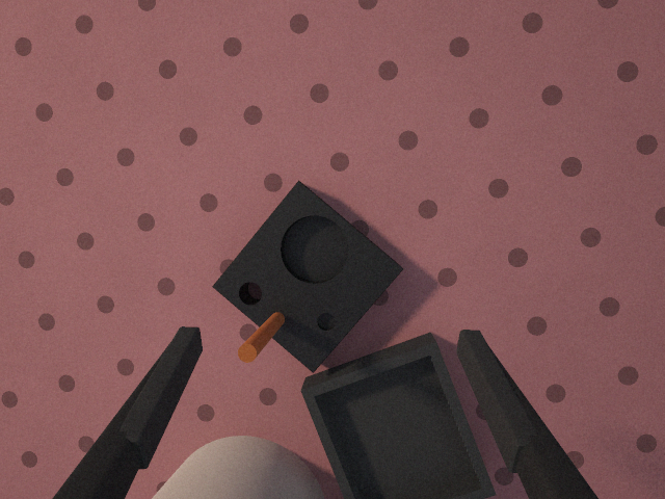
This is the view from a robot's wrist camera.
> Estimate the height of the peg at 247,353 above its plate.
Approximately 65 mm.
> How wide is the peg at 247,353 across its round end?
Approximately 9 mm.
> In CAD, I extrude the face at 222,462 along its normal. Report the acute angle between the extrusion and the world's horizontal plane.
Approximately 3 deg.
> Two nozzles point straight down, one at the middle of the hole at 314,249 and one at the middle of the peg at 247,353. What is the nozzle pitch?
Approximately 48 mm.
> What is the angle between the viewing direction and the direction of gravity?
Approximately 6 deg.
